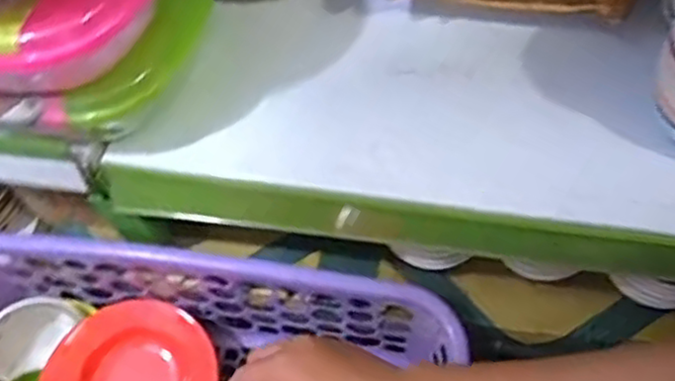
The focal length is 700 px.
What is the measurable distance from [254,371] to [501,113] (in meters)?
0.252

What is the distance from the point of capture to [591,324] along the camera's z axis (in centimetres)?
55.3

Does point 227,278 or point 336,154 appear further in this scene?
point 227,278

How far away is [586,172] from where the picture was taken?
0.481 meters

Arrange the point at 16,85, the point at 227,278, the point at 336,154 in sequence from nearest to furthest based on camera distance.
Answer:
1. the point at 16,85
2. the point at 336,154
3. the point at 227,278

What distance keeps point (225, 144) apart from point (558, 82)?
253mm

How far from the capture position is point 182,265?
57.3cm

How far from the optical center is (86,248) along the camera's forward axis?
0.581m

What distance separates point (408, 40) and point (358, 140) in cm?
9.8

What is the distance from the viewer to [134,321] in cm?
63.3

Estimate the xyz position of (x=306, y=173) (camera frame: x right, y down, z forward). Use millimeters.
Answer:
(-21, -12, 500)

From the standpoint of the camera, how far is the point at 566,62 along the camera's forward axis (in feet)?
1.704

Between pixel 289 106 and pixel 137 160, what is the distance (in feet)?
0.385

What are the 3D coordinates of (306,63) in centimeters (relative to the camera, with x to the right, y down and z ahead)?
(-2.3, -9.9, 55.5)

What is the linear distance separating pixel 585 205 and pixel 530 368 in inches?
4.62

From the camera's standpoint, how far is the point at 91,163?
52.8 cm

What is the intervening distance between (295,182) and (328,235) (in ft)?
0.160

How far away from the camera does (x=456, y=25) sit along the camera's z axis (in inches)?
21.65

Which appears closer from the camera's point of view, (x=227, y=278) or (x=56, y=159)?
(x=56, y=159)

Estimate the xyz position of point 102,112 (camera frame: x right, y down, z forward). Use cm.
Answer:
(-15.9, -5.3, 49.0)

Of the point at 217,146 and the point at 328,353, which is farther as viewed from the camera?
the point at 217,146

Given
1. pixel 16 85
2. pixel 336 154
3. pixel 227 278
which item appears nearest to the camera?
pixel 16 85

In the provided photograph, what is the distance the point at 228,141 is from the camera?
1.725ft
